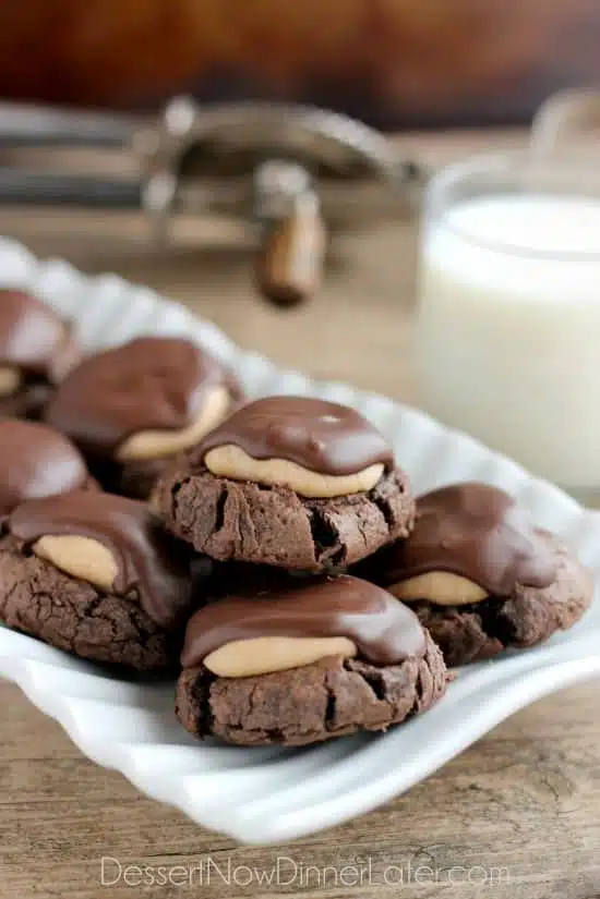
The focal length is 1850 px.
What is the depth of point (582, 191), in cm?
62.8
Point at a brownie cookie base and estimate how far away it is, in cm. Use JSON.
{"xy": [309, 701], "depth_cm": 41.3}
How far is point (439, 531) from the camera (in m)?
0.466
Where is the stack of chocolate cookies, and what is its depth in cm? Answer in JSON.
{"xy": [297, 576], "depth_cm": 44.5}
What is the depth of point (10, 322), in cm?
57.9
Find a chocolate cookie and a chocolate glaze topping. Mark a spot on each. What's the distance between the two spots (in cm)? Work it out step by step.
Chocolate cookie: pixel (306, 665), depth ≈ 41.8 cm
Chocolate glaze topping: pixel (312, 618), depth ≈ 42.0 cm
Difference in the image plane ≈ 1.1 cm
Depth difference = 42.0 - 41.8 = 0.2 cm
Total distance = sqrt(difference in the image plane^2 + depth difference^2) = sqrt(1.1^2 + 0.2^2) = 1.1 cm
